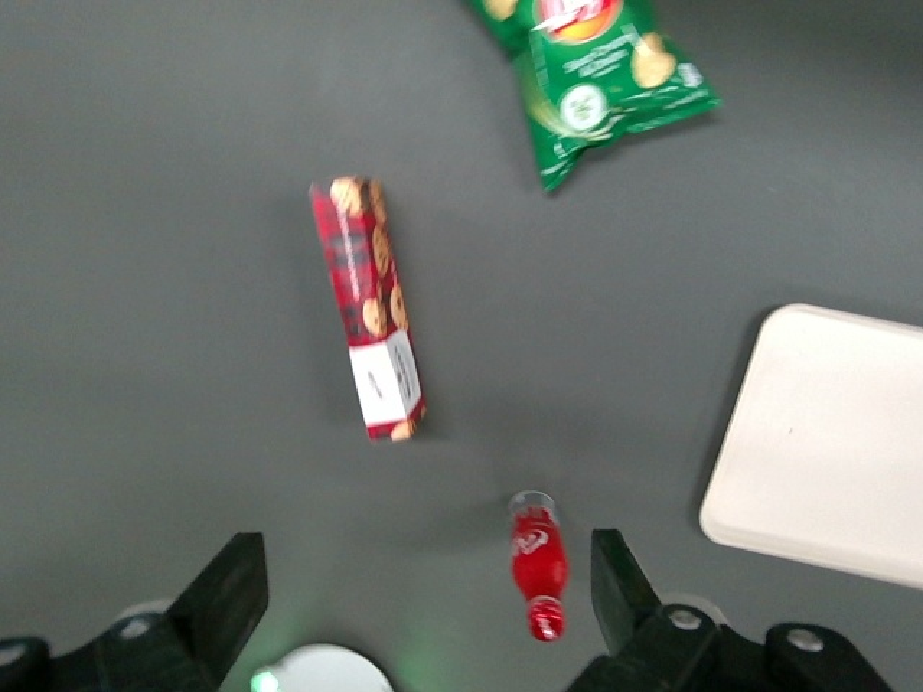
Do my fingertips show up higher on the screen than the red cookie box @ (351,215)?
No.

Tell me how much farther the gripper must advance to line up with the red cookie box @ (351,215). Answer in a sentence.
It's 34.1 centimeters.

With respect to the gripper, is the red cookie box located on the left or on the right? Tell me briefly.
The red cookie box? left.

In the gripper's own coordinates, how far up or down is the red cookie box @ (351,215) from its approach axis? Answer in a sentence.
The gripper should go 11.6 centimeters up.

